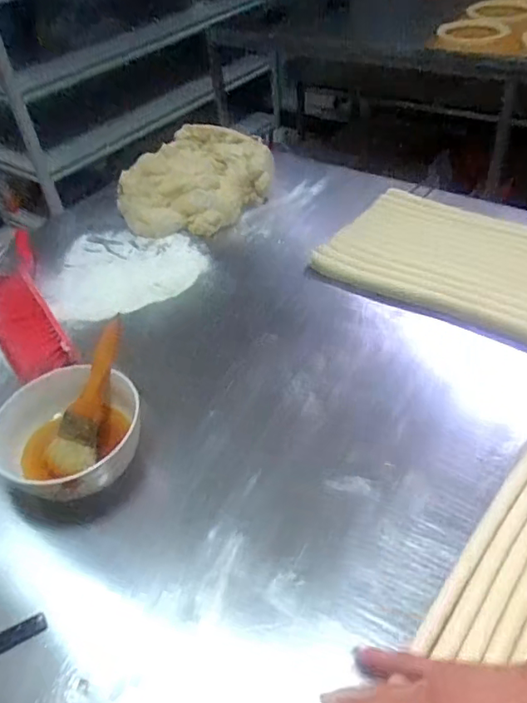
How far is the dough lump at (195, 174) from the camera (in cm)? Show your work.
Edges: (117, 181), (272, 180)
Physical span across the view ≈ 27.4 cm
Apparent span = √((272 − 117)² + (181 − 180)²) = 155 px
Focal length ≈ 560 px
Depth = focal length × physical span ÷ apparent span = 560 × 27.4 ÷ 155 = 99.0 cm
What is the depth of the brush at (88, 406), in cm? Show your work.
Edges: (120, 323), (53, 473)
Physical span across the view ≈ 17.5 cm
Apparent span = √((120 − 53)² + (473 − 323)²) = 164 px
Depth = focal length × physical span ÷ apparent span = 560 × 17.5 ÷ 164 = 59.8 cm
